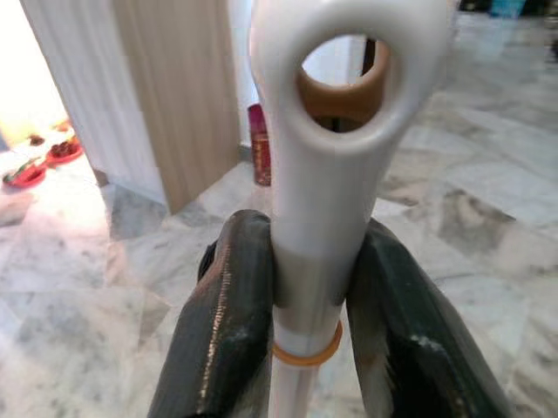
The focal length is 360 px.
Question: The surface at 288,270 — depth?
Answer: 7.9 centimetres

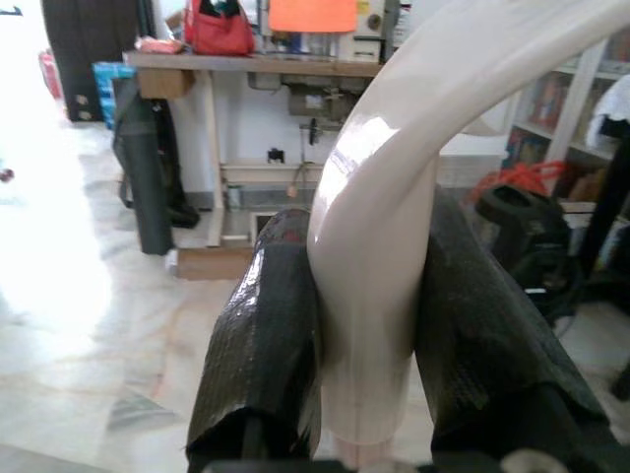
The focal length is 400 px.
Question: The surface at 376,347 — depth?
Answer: 7.5 centimetres

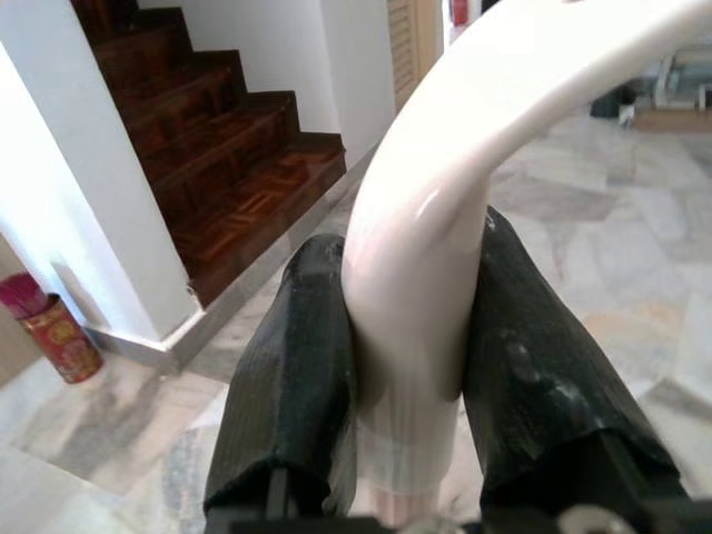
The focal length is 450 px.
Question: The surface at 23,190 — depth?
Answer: 92.0 centimetres

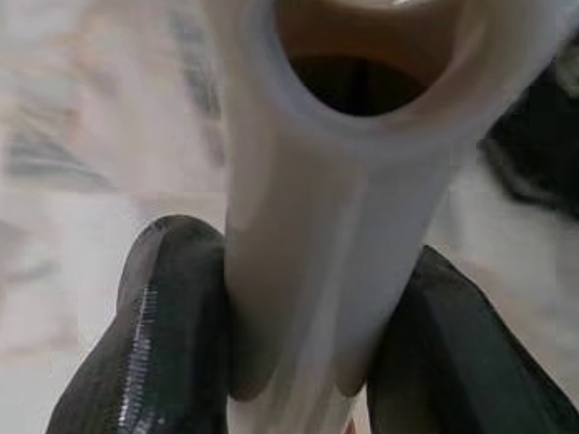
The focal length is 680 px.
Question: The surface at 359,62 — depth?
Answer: 6.3 centimetres

